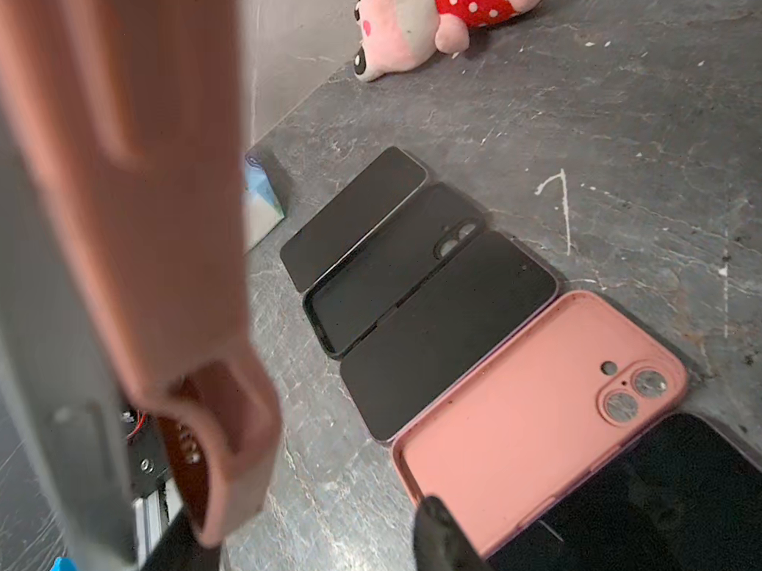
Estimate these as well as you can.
Distance from the jaw tips to the black case at (435, 223) along the approach axis?
Roughly 0.287 m.
State the distance between the gripper fingertips and the pink phone case at (499, 449).
Roughly 0.210 m.
Relative to the hand, does the black case at (435, 223) fall on the left or right?
Right.
